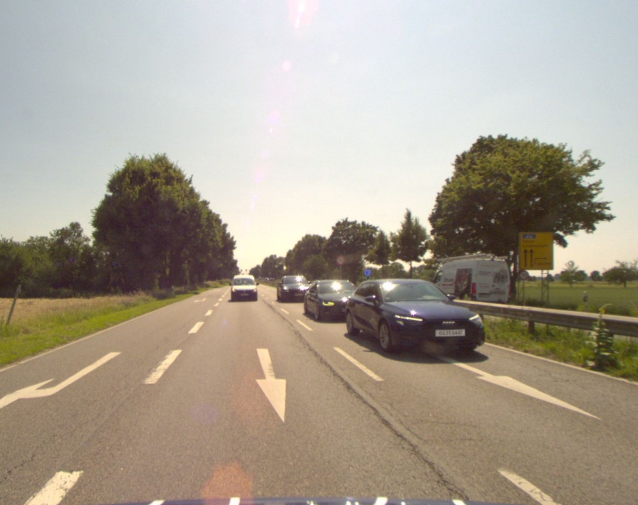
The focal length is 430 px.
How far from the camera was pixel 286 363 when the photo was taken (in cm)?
828

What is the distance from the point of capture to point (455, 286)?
25644 millimetres

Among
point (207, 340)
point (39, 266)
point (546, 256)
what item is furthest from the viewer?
point (39, 266)

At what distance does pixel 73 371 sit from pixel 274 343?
4936mm

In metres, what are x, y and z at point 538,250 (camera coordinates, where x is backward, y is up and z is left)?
(-28.88, -0.01, -12.54)

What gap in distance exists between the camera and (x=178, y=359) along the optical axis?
8.49 meters

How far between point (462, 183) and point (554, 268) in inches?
298

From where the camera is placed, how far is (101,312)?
1886 centimetres

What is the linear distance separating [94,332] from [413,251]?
49.2 metres

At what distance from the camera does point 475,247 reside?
3993cm

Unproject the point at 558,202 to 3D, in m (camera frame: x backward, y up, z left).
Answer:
(-29.97, 2.87, -13.97)

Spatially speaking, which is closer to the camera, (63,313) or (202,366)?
(202,366)

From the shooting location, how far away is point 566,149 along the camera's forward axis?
3562cm

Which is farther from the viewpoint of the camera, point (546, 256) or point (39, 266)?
point (39, 266)

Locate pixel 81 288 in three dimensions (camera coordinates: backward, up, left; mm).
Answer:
(-57231, -5045, 34429)

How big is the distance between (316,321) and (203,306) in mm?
10814

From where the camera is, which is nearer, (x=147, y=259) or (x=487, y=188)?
(x=487, y=188)

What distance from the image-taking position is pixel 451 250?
141ft

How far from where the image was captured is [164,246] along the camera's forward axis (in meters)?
38.8

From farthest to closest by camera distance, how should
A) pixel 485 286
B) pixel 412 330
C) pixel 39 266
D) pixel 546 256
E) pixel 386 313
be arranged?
1. pixel 39 266
2. pixel 546 256
3. pixel 485 286
4. pixel 386 313
5. pixel 412 330

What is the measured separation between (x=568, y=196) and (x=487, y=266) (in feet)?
41.0

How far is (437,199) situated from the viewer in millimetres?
37571

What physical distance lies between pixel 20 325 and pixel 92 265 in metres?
52.6
